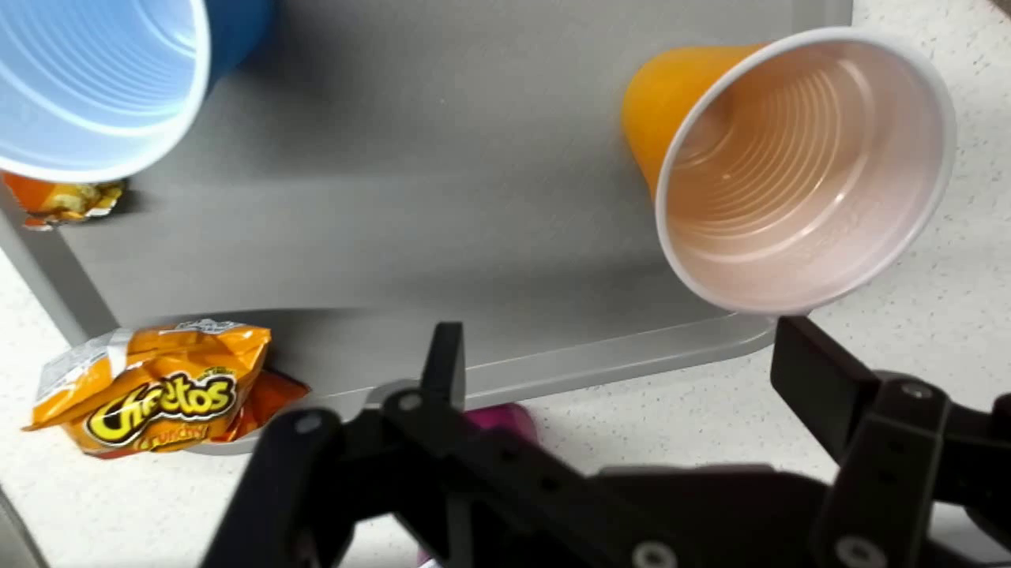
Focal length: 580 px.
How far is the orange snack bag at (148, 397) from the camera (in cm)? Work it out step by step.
Actual span ≈ 5.8 cm
Edge pixels: (141, 330), (155, 450)
Apparent span = √((155 - 141)² + (450 - 330)²) = 121 px
Distance from the camera = focal length · actual span / apparent span = 580 · 5.8 / 121 = 27.8 cm
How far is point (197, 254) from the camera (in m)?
0.301
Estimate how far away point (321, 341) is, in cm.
32.9
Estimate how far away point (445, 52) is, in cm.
25.9
